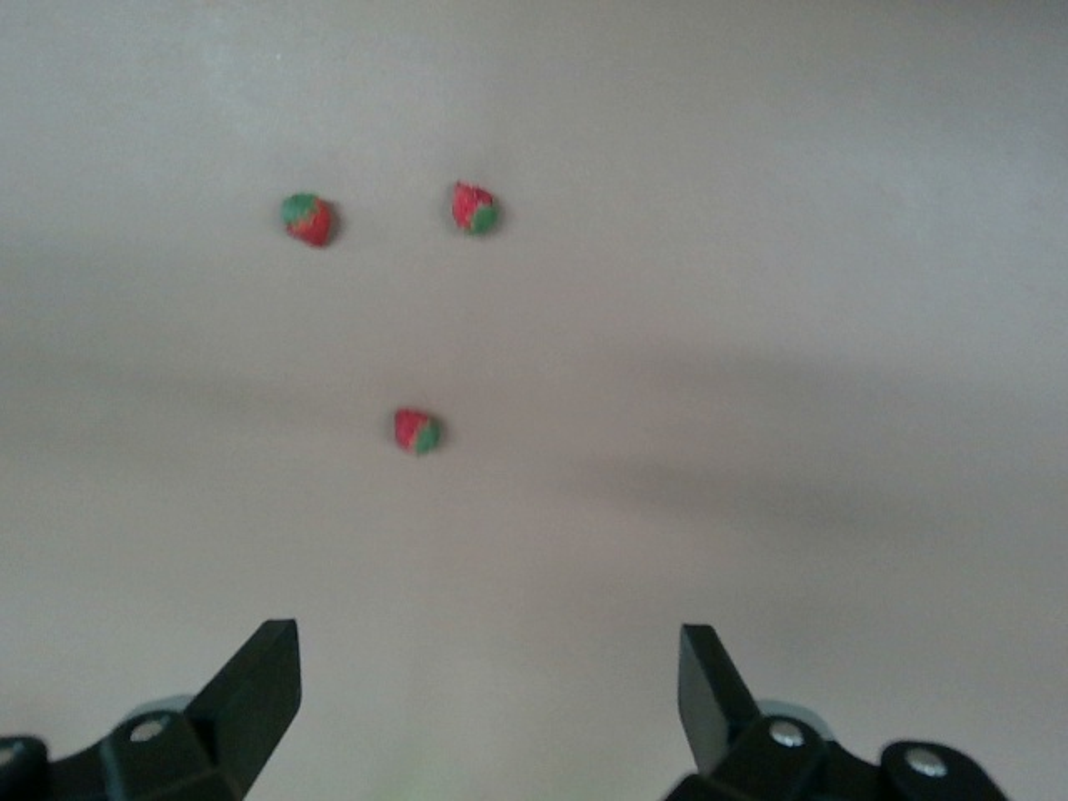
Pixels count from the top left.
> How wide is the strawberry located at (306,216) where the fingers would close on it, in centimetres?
3.1 centimetres
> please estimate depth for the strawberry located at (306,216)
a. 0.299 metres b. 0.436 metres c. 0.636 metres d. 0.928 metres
b
